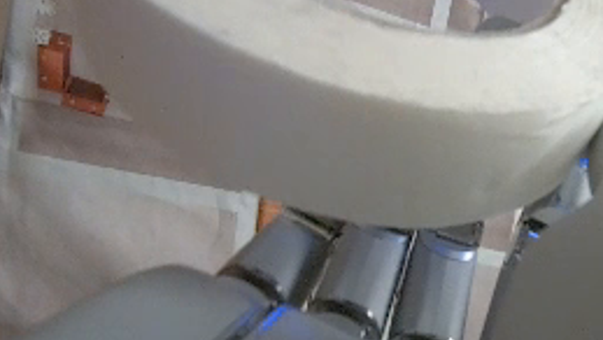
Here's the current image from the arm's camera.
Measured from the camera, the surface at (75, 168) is 21in away.
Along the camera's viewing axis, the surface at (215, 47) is 3in out.
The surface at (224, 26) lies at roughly 3in from the camera.
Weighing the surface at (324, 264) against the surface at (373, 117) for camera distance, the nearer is the surface at (373, 117).
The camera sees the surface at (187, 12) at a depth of 3in.
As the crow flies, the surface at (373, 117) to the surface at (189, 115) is 1in.
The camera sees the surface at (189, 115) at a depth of 3in.
